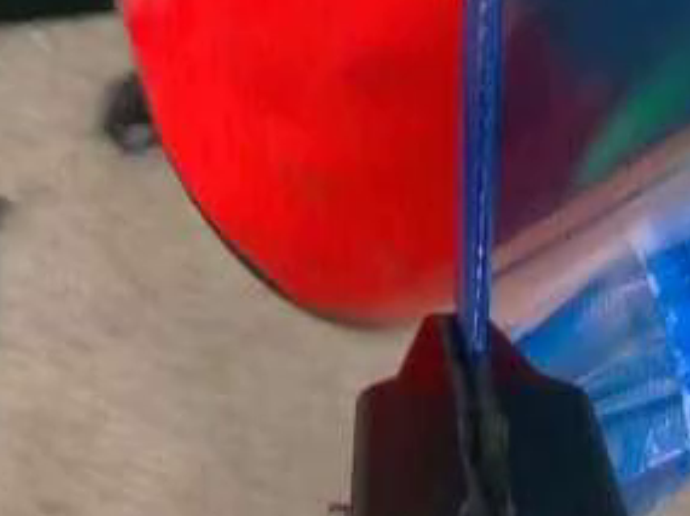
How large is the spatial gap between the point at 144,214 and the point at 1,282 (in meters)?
0.086

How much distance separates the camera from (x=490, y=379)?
0.124 m

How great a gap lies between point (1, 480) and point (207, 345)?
0.120m

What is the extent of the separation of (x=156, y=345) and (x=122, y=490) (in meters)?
0.070

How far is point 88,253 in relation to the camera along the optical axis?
45.4cm

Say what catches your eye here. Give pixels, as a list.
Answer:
- thin blue film (478,139)

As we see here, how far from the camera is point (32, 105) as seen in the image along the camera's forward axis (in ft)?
1.601

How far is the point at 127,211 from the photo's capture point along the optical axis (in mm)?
475

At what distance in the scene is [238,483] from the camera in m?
0.410

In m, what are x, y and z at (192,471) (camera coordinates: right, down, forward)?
(-0.078, 0.084, 0.408)

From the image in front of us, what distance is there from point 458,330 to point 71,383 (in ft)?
1.066

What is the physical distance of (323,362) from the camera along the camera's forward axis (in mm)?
463

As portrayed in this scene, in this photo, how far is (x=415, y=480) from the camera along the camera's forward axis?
106mm

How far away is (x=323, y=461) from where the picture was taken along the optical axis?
429 millimetres

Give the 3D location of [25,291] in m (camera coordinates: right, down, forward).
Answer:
(-0.170, 0.015, 0.431)
